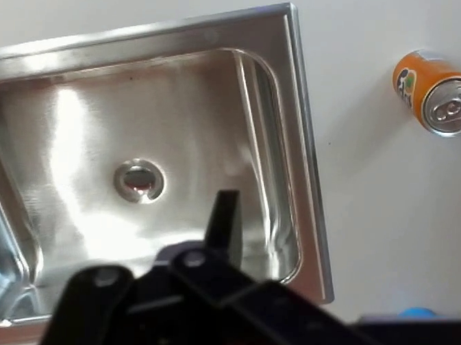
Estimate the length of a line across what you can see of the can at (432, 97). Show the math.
Physical size: about 5.2 cm
Endpoints: (414, 116), (459, 71)
Size in pixels = sqrt((459 - 414)^2 + (116 - 71)^2) = 64 px
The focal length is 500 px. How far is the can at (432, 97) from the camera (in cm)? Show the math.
Distance = focal length * physical size / size in pixels = 500 * 5.2 / 64 = 40.6 cm
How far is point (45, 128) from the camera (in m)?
0.626
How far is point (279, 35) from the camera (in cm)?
49.5
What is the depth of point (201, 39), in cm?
49.6
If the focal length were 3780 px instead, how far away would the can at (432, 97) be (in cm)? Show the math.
Distance = focal length * physical size / size in pixels = 3780 * 5.2 / 64 = 307.1 cm
